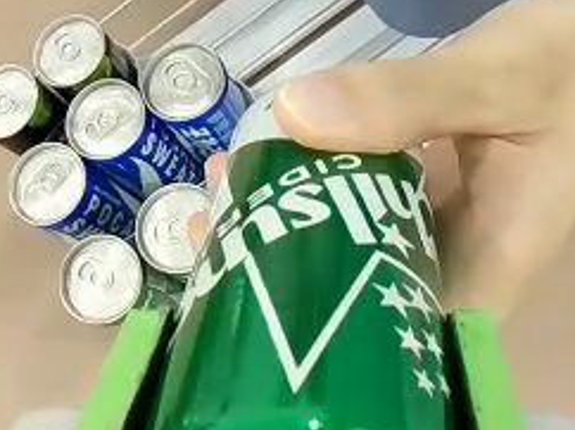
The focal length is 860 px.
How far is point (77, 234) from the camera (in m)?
0.515
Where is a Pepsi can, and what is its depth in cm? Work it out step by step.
Pixel: (110, 127)
Edges: (103, 169), (159, 119)
Size in pixels = sqrt((159 - 103)^2 + (169 - 119)^2) = 75 px
Physical size ≈ 4.6 cm
Distance = focal length * physical size / size in pixels = 860 * 4.6 / 75 = 52.7 cm
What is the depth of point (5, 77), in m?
0.553
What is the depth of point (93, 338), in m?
0.612
